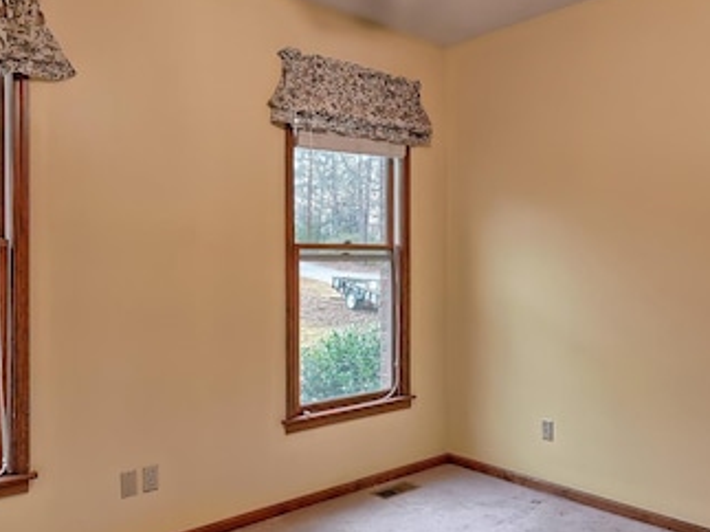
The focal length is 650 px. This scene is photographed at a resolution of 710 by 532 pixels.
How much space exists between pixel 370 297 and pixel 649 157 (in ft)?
5.68

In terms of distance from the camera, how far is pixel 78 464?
2825 millimetres

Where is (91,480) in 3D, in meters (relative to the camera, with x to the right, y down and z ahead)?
(-1.11, 0.92, 2.86)

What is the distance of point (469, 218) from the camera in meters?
4.09

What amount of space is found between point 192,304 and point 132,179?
24.6 inches

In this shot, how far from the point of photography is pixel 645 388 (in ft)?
10.3

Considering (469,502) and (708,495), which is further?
(469,502)

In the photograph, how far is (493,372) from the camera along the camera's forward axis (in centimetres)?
393

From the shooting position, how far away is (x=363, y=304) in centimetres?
389

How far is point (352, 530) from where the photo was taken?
3154 millimetres

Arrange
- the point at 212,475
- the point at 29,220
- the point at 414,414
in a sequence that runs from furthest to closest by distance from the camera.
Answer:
the point at 414,414 → the point at 212,475 → the point at 29,220

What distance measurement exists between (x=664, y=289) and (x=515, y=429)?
1.25 meters

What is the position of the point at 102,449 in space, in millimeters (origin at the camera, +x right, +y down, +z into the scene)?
(-1076, 794, 2890)

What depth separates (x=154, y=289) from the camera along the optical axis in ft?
9.97

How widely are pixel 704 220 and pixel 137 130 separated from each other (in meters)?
2.62

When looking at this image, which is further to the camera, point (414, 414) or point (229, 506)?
point (414, 414)

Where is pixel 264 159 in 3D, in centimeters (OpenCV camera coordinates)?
(-45, -54, 340)

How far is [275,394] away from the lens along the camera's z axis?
3430 mm

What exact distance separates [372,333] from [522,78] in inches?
68.4

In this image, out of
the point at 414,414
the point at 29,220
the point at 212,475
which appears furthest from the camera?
the point at 414,414

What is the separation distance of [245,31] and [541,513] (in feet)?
9.43

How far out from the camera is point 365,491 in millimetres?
3698

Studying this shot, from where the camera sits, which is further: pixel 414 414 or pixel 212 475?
pixel 414 414
